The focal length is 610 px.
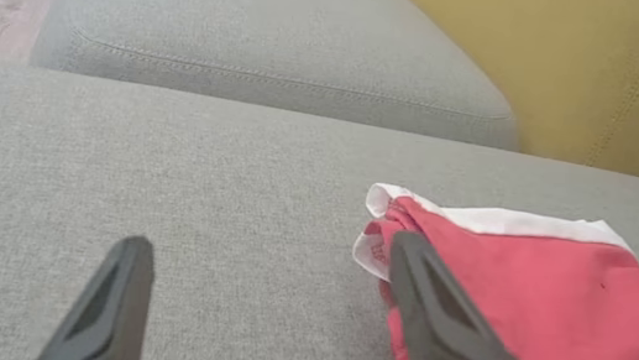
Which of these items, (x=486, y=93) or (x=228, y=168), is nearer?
(x=228, y=168)

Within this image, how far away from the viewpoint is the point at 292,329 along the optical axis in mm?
252

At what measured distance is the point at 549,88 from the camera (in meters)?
0.781

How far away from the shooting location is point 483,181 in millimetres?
435

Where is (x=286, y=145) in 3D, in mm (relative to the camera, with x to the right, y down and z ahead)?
(-22, -23, 400)

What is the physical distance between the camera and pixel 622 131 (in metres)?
0.714

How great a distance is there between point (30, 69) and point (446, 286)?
39.8cm

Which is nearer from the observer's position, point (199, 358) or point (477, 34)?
point (199, 358)

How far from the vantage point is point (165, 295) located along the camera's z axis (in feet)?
0.809

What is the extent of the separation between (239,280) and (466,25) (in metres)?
0.809

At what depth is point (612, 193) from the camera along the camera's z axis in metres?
0.496

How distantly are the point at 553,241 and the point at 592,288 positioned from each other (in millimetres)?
31

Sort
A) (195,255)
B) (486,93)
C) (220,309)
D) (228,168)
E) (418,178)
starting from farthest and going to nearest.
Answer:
(486,93)
(418,178)
(228,168)
(195,255)
(220,309)

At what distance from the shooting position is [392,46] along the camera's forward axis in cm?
73.3

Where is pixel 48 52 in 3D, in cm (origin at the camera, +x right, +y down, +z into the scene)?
(-27.7, -13.1, 60.1)

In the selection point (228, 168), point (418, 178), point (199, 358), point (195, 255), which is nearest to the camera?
point (199, 358)

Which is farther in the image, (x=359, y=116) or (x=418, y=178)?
(x=359, y=116)

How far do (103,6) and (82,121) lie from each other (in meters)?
0.308

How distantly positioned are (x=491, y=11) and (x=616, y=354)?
2.538 feet

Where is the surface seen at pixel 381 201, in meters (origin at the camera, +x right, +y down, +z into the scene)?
(0.027, 0.010, 0.273)

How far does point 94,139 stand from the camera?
33.6 cm

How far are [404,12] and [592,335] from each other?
729 millimetres

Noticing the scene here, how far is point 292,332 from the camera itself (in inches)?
9.88
